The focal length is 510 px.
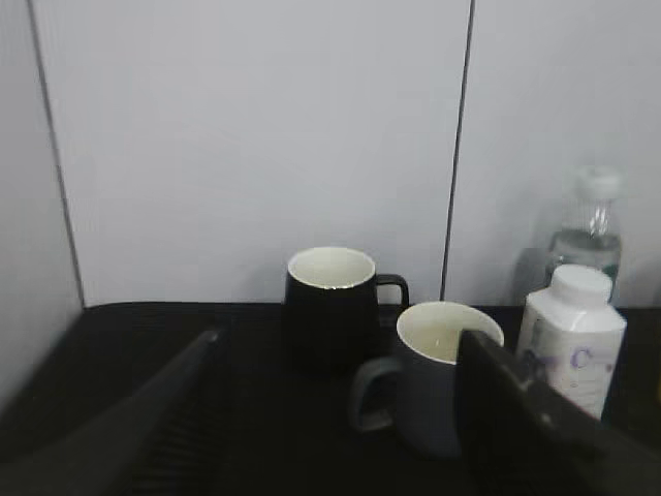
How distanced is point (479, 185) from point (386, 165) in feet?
0.320

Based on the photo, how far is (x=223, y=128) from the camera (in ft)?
1.658

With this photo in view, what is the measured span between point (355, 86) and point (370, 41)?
42 mm

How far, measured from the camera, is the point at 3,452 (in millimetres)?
366

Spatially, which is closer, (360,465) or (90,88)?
(360,465)

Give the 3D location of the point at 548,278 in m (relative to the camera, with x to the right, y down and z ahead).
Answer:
(0.201, 0.044, 0.471)

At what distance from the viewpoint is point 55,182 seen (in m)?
0.512

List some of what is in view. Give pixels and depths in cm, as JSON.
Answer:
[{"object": "gray cup", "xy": [434, 377], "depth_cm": 34.0}, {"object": "black mug", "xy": [333, 306], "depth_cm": 42.7}]

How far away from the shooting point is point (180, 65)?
486 millimetres

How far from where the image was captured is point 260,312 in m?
0.546

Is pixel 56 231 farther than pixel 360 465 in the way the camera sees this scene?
Yes

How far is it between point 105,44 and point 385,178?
29.5 cm

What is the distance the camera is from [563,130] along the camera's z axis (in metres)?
0.503

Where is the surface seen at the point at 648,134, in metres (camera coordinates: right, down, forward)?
(0.313, -0.095, 0.506)

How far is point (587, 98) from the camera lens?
1.618ft

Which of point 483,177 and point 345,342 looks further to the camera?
point 483,177

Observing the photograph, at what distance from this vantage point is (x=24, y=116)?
1.513 feet

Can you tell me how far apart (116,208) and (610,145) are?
506 mm
